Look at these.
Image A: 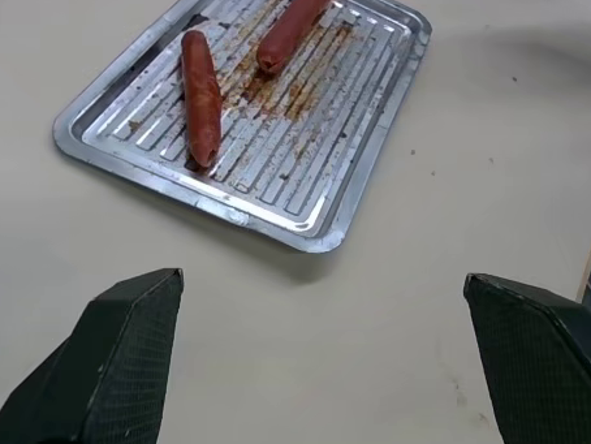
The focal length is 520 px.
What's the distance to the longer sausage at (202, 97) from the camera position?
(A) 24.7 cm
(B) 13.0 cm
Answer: A
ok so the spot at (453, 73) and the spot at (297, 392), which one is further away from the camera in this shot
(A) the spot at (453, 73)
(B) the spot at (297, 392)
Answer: A
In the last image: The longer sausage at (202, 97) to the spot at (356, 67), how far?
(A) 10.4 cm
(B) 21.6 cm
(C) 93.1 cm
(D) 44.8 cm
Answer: A
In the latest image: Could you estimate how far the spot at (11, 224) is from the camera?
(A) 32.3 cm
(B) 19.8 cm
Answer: B
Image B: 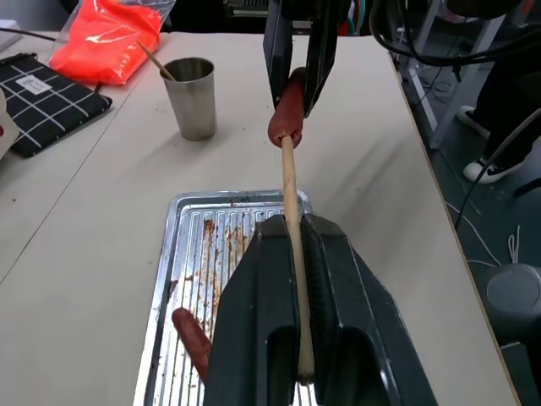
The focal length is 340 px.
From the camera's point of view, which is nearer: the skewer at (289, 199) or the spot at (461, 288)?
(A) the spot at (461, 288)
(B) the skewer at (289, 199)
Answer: B
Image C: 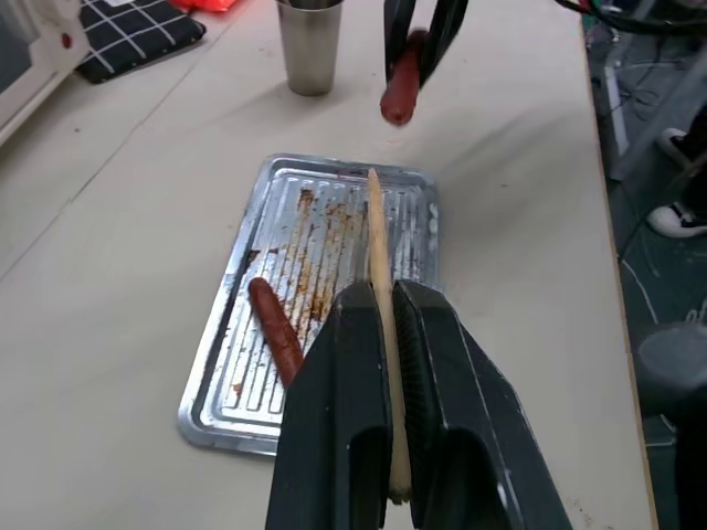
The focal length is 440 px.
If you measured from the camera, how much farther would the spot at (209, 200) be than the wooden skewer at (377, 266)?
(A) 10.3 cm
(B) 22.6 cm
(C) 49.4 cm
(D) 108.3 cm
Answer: B
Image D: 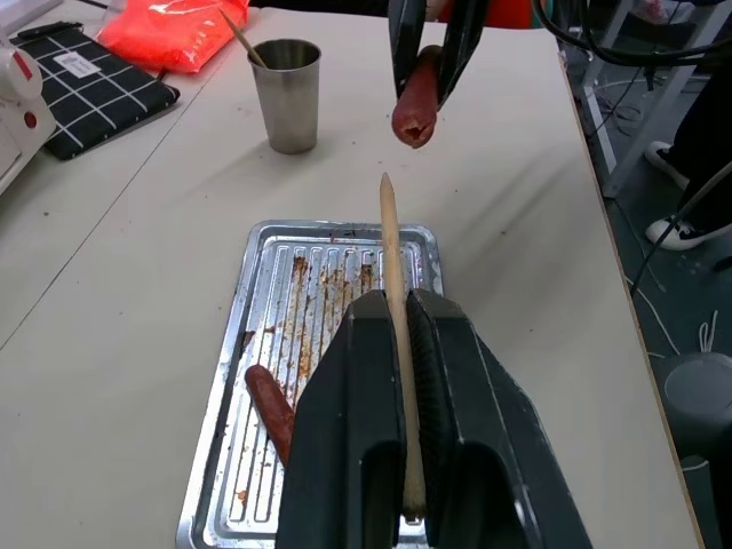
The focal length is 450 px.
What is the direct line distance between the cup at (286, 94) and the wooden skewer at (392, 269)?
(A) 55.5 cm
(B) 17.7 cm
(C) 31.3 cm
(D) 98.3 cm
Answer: C
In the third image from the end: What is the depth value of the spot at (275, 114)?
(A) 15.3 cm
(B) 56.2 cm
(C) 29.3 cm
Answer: A
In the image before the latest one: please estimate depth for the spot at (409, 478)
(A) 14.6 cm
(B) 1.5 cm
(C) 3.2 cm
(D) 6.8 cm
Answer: D
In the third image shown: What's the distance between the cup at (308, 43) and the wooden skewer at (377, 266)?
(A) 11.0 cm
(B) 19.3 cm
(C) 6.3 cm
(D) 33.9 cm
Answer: D
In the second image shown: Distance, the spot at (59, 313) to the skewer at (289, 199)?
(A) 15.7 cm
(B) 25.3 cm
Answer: B
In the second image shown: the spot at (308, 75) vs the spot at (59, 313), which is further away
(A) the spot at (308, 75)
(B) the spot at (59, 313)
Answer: B
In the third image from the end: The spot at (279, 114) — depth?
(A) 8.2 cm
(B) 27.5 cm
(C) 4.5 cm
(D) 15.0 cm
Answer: D
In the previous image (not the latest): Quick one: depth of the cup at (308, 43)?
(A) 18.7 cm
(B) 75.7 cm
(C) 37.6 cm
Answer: C
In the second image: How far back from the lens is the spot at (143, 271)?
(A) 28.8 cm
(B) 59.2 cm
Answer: A
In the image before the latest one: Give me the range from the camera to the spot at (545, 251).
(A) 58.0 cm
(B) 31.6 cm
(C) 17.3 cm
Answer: B
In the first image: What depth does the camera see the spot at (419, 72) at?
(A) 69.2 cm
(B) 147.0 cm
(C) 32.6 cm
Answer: C
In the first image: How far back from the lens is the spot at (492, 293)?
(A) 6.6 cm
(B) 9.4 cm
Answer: B
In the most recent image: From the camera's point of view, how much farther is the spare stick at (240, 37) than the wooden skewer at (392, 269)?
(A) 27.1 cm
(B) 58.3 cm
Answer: A
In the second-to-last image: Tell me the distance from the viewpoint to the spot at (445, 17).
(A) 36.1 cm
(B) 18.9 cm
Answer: B
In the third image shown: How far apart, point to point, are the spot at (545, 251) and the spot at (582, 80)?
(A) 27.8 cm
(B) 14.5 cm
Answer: A
